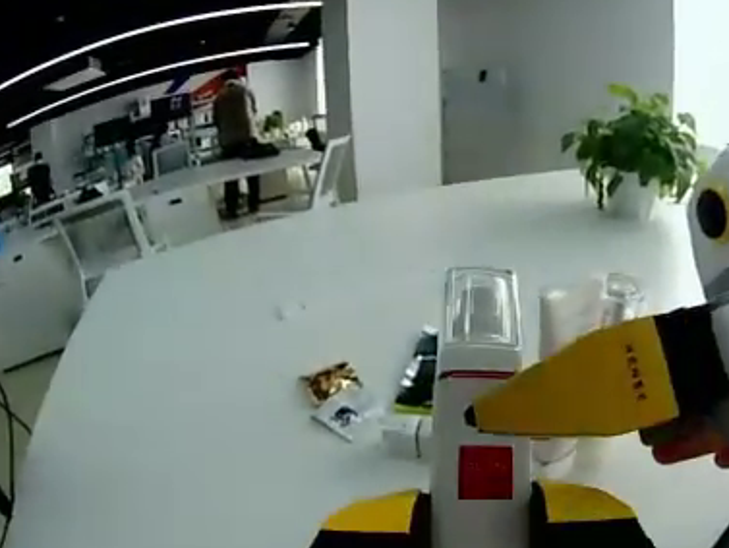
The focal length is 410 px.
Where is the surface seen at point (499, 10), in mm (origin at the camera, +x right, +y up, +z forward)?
(1009, 2288, 2849)

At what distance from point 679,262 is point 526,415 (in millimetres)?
781

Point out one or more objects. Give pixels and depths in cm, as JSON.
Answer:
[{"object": "white table", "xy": [182, 415], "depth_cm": 44.3}, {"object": "gold packet", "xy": [333, 384], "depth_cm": 46.1}, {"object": "potted plant", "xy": [637, 144], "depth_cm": 77.8}, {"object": "white bottle", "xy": [478, 502], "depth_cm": 9.1}]

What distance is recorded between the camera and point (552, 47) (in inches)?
98.31

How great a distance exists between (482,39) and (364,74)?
129.9 cm

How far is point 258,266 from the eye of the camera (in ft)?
2.834

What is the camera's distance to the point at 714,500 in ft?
0.677

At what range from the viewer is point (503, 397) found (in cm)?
9.5

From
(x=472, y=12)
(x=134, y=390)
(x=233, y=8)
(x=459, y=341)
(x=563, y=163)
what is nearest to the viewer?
(x=459, y=341)

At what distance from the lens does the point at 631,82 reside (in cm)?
200.5

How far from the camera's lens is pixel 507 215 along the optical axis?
98.2 cm

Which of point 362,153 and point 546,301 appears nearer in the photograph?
point 546,301

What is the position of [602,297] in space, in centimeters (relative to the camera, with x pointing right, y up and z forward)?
(15.4, -1.4, 23.5)

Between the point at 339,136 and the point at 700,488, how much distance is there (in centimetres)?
314.1

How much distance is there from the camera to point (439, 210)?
1.097 metres

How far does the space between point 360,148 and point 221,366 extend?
2.591 metres

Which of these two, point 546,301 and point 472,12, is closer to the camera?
point 546,301

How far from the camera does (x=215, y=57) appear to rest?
5078 millimetres
